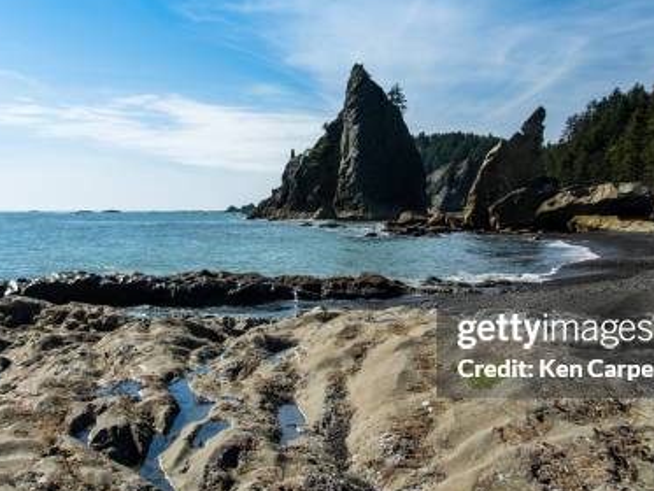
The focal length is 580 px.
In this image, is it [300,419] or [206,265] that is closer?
[300,419]

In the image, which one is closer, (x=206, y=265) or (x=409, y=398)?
(x=409, y=398)

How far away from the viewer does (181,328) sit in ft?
43.6

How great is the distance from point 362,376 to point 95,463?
379cm

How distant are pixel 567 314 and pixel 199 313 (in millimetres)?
14378

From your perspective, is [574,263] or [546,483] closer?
[546,483]

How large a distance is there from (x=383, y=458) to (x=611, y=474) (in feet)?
7.82

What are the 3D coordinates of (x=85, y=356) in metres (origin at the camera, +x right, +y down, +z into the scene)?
(-4.71, 2.16, 11.44)

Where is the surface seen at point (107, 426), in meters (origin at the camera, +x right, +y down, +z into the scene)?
(-2.78, 2.30, 7.49)

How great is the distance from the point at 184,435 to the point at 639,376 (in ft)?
25.0

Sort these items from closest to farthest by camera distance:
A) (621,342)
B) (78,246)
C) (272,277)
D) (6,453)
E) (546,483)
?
(546,483) < (6,453) < (621,342) < (272,277) < (78,246)

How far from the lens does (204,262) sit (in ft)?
138

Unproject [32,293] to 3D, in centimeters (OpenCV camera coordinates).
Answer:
(-1259, 205, 2510)

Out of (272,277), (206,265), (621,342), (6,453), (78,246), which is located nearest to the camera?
(6,453)

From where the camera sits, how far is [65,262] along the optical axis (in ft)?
145

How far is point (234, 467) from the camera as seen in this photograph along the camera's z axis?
651 centimetres

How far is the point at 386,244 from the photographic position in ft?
167

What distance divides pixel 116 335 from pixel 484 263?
25.0 m

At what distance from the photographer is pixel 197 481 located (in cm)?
631

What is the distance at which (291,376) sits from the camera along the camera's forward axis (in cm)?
943

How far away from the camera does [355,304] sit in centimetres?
2320

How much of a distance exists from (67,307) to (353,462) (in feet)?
47.8

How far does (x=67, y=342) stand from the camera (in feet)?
44.7
